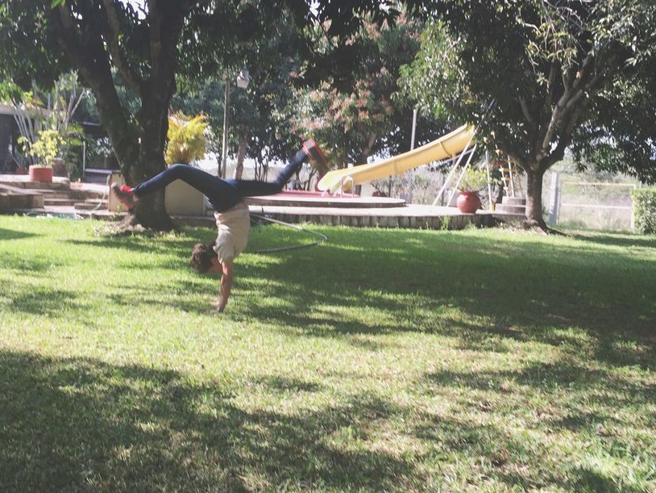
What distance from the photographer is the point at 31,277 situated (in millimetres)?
8477

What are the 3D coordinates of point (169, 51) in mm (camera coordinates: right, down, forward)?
(-2489, -3062, 12490)

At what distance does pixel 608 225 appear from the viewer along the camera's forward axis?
29.0 m

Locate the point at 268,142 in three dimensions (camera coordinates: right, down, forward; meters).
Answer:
(-2.77, -4.86, 37.18)

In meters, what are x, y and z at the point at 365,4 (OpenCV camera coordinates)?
(0.55, -3.56, 11.77)

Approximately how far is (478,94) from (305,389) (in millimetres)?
15301

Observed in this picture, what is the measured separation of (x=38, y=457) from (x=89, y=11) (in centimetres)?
1009

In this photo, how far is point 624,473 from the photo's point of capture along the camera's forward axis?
382 centimetres

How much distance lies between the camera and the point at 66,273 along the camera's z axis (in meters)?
8.88

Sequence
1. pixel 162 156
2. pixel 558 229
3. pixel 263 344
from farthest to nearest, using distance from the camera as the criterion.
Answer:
pixel 558 229 → pixel 162 156 → pixel 263 344

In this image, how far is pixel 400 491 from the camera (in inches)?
137

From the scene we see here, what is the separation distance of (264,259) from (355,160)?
23.6 metres

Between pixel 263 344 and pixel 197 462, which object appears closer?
pixel 197 462

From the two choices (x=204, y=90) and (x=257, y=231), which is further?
(x=204, y=90)

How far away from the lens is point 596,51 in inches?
642

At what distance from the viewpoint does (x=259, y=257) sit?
11.3 meters

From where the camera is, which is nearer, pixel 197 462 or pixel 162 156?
pixel 197 462

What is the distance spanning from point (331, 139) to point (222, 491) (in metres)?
28.6

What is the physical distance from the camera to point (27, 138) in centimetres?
2622

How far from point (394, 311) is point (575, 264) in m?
6.23

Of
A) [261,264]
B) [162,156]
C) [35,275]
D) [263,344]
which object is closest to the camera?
[263,344]

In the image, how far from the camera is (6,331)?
19.6 feet

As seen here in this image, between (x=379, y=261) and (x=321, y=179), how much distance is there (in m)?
18.4
